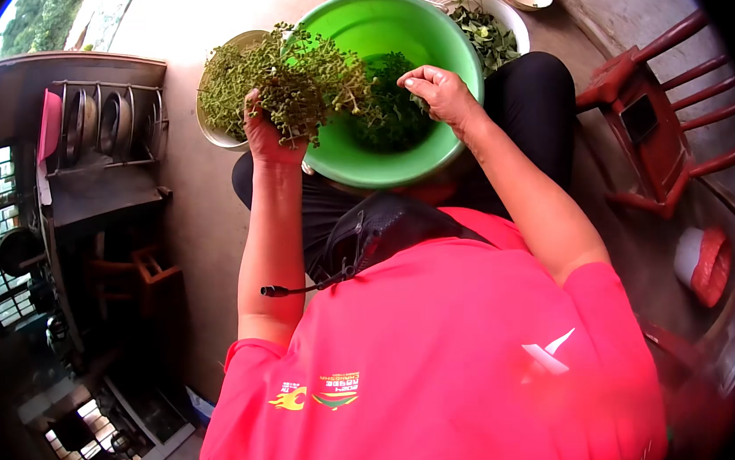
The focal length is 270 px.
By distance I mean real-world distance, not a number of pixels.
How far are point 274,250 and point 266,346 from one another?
0.393ft

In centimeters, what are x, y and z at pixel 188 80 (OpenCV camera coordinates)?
(-86.6, -74.8, 96.2)

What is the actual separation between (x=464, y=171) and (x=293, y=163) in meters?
0.304

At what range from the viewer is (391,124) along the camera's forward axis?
570 mm

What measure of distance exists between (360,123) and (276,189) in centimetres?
32.7

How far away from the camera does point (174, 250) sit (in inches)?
43.78

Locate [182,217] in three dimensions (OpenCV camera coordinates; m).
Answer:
(-0.868, -0.063, 1.055)

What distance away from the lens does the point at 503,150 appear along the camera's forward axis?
0.284 m

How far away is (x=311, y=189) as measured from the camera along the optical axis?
0.482 meters

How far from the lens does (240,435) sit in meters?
0.145

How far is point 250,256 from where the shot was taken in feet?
1.083

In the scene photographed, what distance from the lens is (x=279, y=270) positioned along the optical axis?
32.3cm

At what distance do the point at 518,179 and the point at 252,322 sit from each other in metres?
0.375

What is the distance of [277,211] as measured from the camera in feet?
1.064

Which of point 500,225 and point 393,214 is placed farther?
point 500,225

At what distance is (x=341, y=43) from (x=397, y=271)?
0.481 meters

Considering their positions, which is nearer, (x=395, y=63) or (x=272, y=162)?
(x=272, y=162)

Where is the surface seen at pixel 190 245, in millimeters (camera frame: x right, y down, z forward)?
(-834, 68, 1084)

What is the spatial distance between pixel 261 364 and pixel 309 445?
0.381 ft

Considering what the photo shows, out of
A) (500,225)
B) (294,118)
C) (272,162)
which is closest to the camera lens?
(294,118)

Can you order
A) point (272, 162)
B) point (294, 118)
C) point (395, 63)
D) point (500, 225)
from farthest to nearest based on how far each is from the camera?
point (395, 63) → point (500, 225) → point (272, 162) → point (294, 118)

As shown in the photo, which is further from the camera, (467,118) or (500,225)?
(500,225)

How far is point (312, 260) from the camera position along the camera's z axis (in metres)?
0.478
